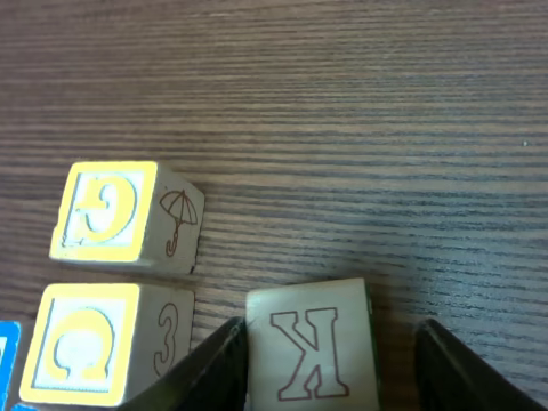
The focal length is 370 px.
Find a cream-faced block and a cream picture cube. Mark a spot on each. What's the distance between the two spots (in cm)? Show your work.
Cream-faced block: at (308, 324), depth ≈ 8.9 cm
Cream picture cube: at (111, 340), depth ≈ 9.3 cm
Difference in the image plane ≈ 5.1 cm
Depth difference = 9.3 − 8.9 = 0.4 cm
Total distance = √(difference in the image plane² + depth difference²) = √(5.1² + 0.4²) = 5.1 cm
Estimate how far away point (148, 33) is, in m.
0.163
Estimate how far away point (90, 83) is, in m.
0.159
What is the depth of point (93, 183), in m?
0.107
